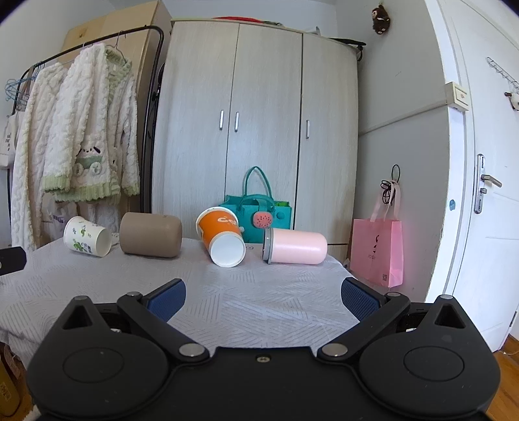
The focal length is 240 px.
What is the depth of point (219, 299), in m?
0.282
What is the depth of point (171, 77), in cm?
95.1
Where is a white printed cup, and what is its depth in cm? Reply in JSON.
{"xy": [87, 241], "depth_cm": 33.6}
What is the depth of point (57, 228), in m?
1.036
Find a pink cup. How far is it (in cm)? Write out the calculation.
Location: (295, 245)
Opposite edges: (263, 245), (327, 247)
Span in pixels = √((327 - 263)² + (247 - 245)²) = 64 px
Physical span ≈ 11.5 cm
Depth = focal length × physical span / span in pixels = 240 × 11.5 / 64 = 43.1 cm
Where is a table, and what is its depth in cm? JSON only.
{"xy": [97, 291], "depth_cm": 24.7}
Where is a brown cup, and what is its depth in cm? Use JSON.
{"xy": [150, 234], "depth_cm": 37.2}
